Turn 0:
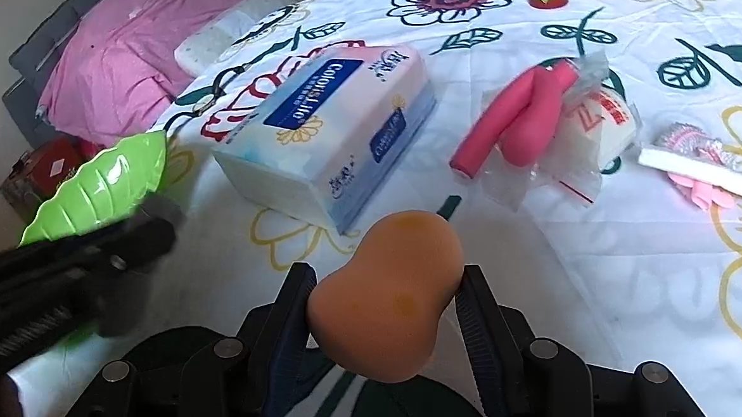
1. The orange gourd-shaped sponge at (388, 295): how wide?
My estimate is 31 mm.
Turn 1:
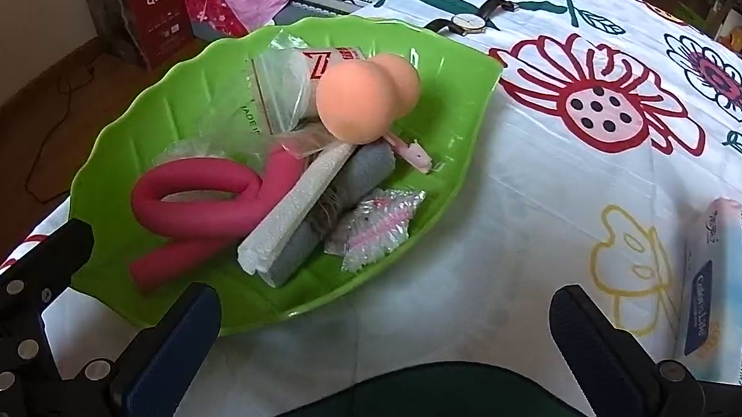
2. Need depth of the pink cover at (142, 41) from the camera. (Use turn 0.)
I'd estimate 1271 mm.
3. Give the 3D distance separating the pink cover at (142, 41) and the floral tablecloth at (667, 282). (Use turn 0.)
1667 mm or so.
